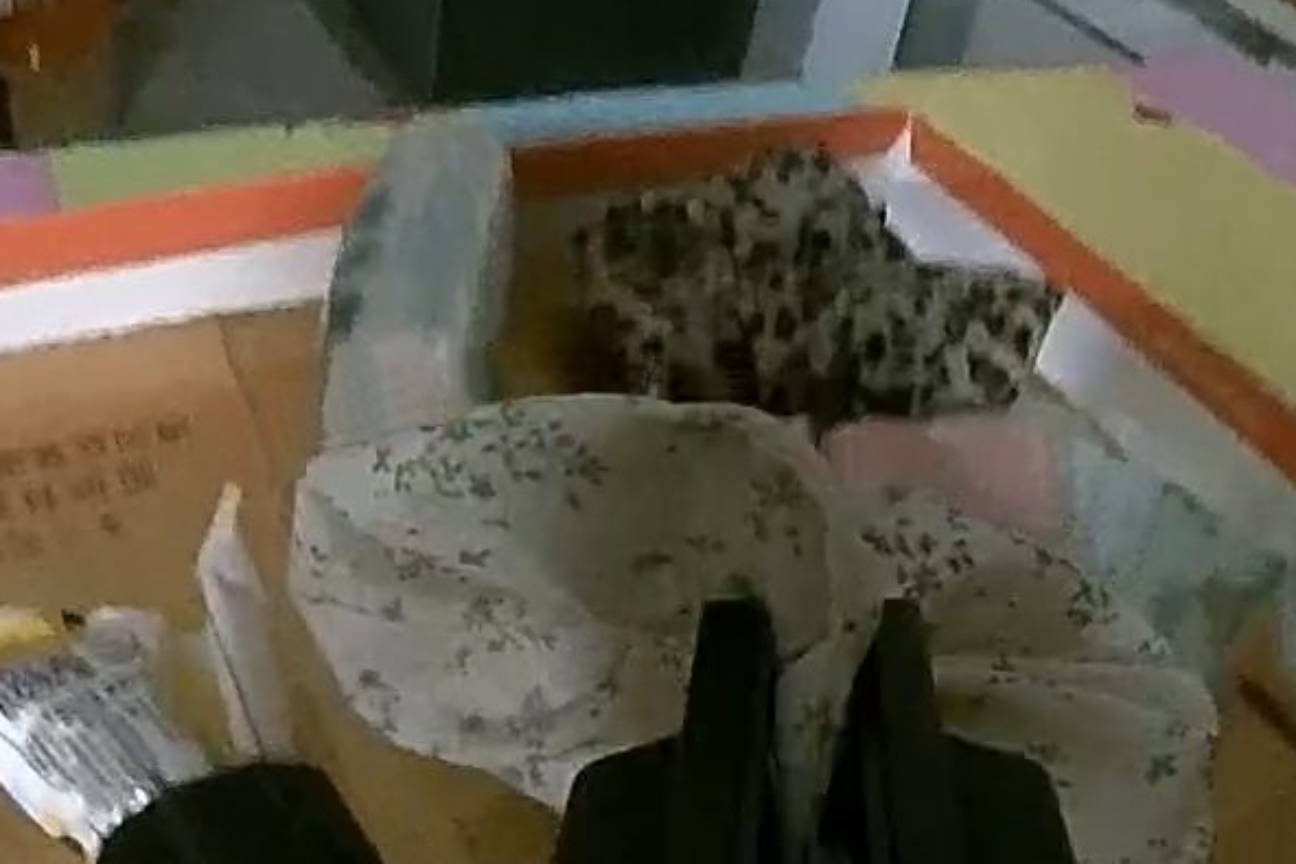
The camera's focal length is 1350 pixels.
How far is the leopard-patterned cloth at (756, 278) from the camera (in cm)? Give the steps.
True size ≈ 10.4 cm
Edges: (577, 242), (1044, 337)
Size in pixels = √((1044 − 577)² + (337 − 242)²) = 477 px
Distance = focal length × true size ÷ size in pixels = 1350 × 10.4 ÷ 477 = 29.4 cm
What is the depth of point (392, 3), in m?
2.064
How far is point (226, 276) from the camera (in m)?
0.270
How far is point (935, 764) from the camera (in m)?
0.092
